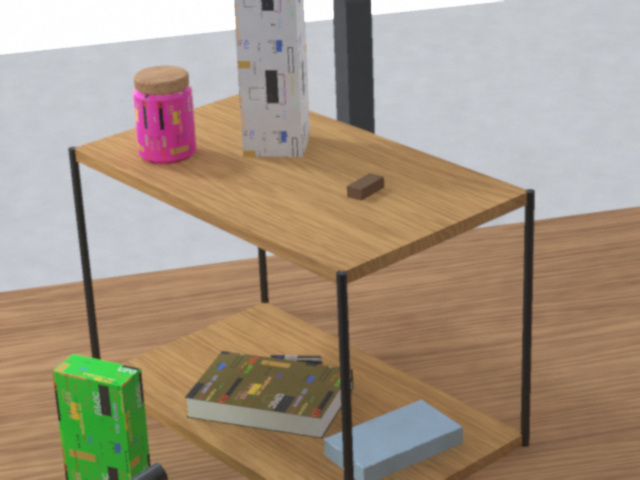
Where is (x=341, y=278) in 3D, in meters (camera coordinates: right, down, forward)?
(0.021, 0.038, 1.543)

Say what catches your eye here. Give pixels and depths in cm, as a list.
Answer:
- block [365,186]: 170.2 cm
- book [268,394]: 188.7 cm

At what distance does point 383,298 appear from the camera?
86.42 inches

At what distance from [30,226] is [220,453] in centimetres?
277.9

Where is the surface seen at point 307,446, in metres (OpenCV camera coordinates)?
(-0.015, 0.240, 1.833)

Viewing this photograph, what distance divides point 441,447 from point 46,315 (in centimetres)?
65.7

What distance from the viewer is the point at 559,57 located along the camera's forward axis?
18.571 ft

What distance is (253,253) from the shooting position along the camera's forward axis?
4.289m

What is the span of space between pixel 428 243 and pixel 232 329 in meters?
0.540

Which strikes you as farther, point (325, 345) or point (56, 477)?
point (325, 345)

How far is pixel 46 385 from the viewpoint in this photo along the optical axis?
201.3 cm

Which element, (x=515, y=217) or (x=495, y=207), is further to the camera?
(x=515, y=217)

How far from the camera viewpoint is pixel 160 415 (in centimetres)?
191.5

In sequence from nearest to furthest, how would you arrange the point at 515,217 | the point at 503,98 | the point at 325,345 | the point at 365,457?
the point at 365,457 → the point at 325,345 → the point at 515,217 → the point at 503,98

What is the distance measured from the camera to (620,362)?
6.596 ft

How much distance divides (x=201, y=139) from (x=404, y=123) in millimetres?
3282

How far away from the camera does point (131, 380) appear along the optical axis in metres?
1.689

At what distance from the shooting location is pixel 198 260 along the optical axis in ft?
13.985
